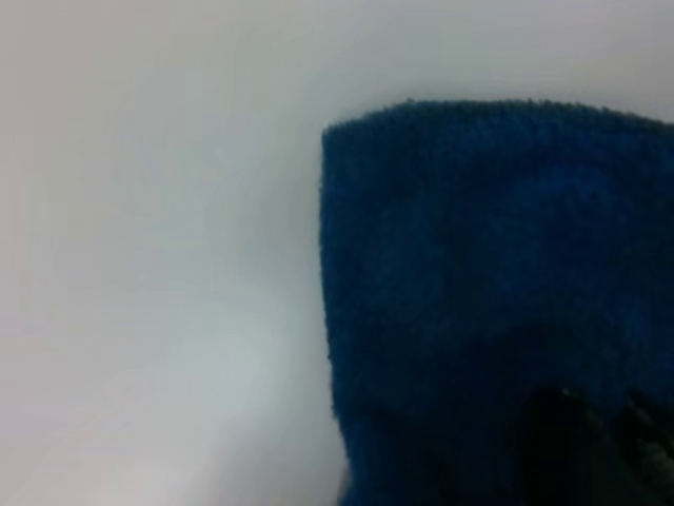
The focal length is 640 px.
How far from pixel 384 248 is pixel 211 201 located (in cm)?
3.5

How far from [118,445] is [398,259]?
6.6cm

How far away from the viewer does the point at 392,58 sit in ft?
0.42

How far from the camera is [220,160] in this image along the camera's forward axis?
0.415 feet

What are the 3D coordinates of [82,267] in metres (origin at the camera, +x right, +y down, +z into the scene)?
(-0.048, 0.002, 0.125)

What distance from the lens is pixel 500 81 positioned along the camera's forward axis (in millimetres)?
131

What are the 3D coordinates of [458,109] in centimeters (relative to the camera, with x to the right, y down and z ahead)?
(2.6, -3.0, 13.0)

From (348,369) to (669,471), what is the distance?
2.23 inches

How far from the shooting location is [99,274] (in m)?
0.12

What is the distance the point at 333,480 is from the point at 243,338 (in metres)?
0.03

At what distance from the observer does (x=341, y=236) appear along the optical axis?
12.7 centimetres

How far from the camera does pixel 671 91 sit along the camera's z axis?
5.26 inches

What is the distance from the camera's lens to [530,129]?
0.417 ft

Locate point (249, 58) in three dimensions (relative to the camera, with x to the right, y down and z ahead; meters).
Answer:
(-0.016, -0.039, 0.126)

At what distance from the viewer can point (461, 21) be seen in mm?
130

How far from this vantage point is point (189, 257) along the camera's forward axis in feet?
0.41
